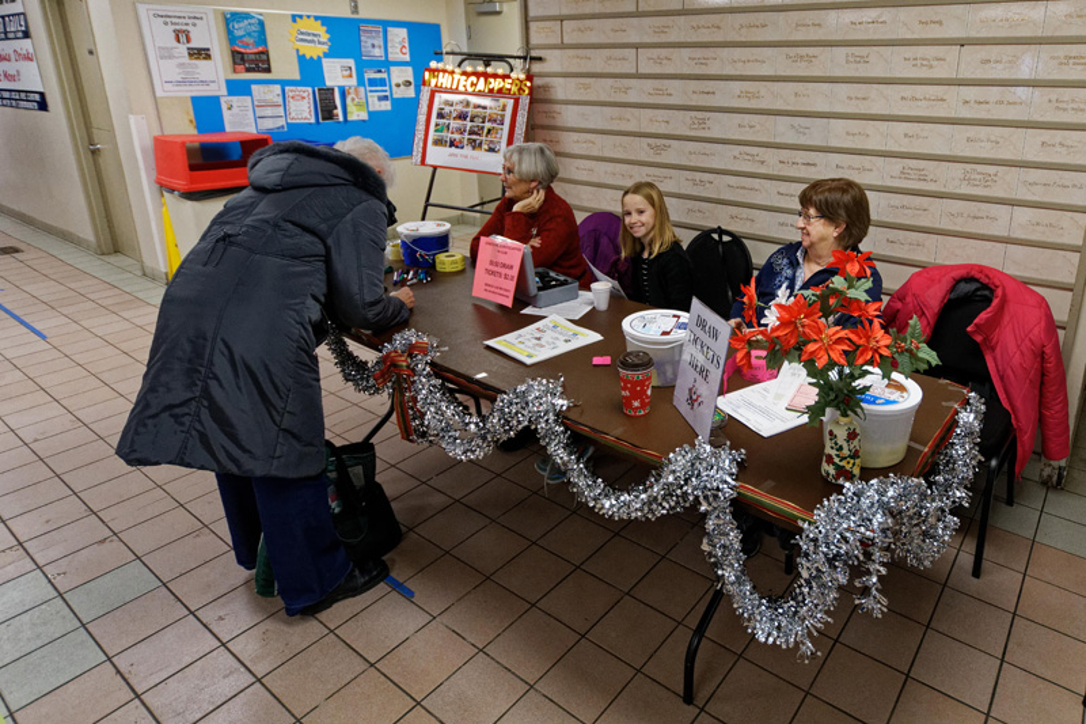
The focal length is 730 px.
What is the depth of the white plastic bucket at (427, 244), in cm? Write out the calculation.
Endpoints: (399, 244), (450, 244)
Real size: about 24.2 cm
Size in the image = 450 - 399 = 51 px
Depth = focal length * real size / size in the image = 730 * 24.2 / 51 = 346.4 cm
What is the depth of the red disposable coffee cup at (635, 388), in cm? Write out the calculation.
Endpoints: (635, 350), (635, 417)
Real size: about 17.9 cm
Size in the image = 417 - 350 = 67 px
Depth = focal length * real size / size in the image = 730 * 17.9 / 67 = 195.0 cm
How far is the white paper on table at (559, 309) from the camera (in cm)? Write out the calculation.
Endpoints: (523, 313), (590, 292)
Real size: about 27.3 cm
Size in the image = sqrt((590 - 523)^2 + (313 - 292)^2) = 70 px
Depth = focal length * real size / size in the image = 730 * 27.3 / 70 = 284.7 cm
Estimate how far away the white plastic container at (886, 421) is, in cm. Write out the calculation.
Endpoints: (895, 373), (883, 468)
Real size: about 22.3 cm
Size in the image = sqrt((895 - 883)^2 + (468 - 373)^2) = 96 px
Depth = focal length * real size / size in the image = 730 * 22.3 / 96 = 169.6 cm
